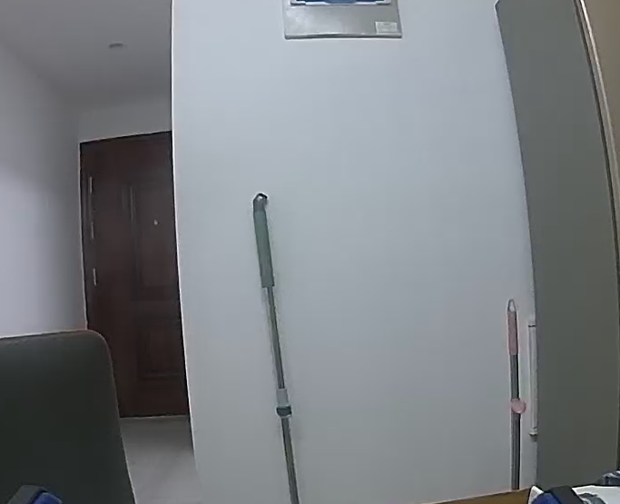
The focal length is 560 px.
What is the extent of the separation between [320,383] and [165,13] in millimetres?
2296

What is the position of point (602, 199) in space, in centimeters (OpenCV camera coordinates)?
(60.7, -12.6, 105.2)

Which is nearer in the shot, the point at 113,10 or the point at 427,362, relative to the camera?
the point at 427,362

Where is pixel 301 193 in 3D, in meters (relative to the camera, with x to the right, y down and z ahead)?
(-0.021, -0.153, 1.463)

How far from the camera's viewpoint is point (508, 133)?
1.49 meters

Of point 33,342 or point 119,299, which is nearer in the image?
point 33,342

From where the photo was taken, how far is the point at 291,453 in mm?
1401

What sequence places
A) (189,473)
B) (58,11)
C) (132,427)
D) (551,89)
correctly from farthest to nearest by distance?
(132,427) → (189,473) → (58,11) → (551,89)

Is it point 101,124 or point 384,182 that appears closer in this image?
point 384,182

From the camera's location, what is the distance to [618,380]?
3.298 feet

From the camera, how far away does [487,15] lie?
4.959ft

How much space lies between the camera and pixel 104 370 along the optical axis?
1015 mm

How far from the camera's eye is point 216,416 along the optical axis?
141.3cm

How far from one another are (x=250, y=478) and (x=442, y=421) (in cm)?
54.4

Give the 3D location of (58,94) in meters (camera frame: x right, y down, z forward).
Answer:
(-1.803, -1.192, 3.673)

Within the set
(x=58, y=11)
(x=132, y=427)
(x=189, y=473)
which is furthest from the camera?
(x=132, y=427)

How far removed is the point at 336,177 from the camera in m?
1.47

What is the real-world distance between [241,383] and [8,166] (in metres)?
2.30

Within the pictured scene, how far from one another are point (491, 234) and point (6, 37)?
9.018 ft

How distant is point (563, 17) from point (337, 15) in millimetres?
641

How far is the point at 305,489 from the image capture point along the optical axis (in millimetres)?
1405

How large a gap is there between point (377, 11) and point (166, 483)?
2411mm

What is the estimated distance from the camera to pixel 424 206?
1.47m
